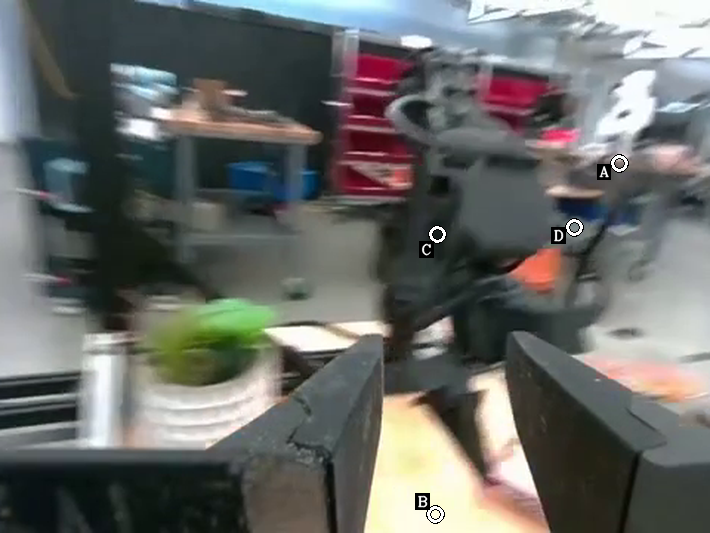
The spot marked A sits 3.28m from the camera.
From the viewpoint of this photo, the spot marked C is 0.35m away.
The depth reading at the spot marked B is 0.46m.
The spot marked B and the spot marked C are 0.29m apart.
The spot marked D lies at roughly 3.83m from the camera.
